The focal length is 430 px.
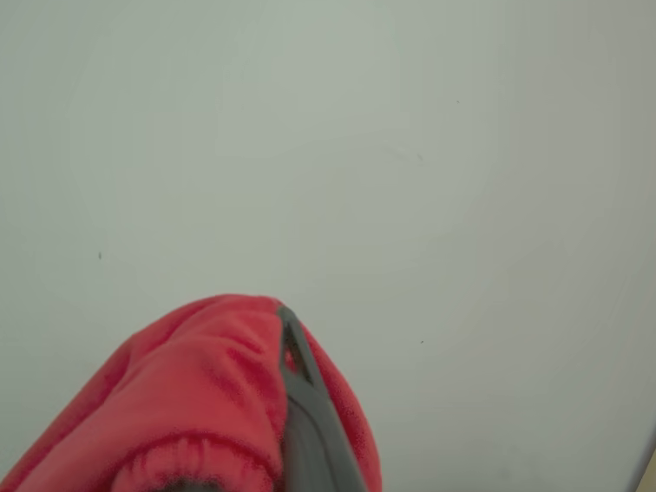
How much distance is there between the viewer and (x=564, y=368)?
35.16 inches

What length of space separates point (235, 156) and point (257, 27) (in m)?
0.16

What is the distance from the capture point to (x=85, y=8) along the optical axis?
48.2cm

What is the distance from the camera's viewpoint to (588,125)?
0.79 metres

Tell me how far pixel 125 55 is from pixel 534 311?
31.08 inches

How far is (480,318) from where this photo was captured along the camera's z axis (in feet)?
2.58

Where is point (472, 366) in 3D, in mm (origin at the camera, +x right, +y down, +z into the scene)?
(263, 222, 799)

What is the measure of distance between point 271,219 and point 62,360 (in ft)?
1.14

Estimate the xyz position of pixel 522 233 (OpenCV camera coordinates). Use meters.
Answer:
(0.333, -0.018, 0.788)

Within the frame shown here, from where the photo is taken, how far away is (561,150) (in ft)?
2.57

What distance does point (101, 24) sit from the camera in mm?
490

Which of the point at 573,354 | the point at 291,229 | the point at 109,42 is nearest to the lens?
the point at 109,42

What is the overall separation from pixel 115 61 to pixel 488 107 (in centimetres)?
54.5

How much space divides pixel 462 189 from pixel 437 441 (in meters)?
0.46

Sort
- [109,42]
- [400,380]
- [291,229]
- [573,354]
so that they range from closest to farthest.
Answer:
1. [109,42]
2. [291,229]
3. [400,380]
4. [573,354]

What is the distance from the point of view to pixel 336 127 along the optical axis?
62.5 cm

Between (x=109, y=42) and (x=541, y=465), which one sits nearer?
(x=109, y=42)

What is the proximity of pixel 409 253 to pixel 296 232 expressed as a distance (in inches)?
7.66

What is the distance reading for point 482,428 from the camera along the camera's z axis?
83.8cm

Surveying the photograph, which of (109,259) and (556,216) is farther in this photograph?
(556,216)

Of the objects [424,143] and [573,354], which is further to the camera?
[573,354]

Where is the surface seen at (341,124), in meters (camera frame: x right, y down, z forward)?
(0.016, -0.170, 0.628)

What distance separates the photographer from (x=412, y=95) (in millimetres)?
664
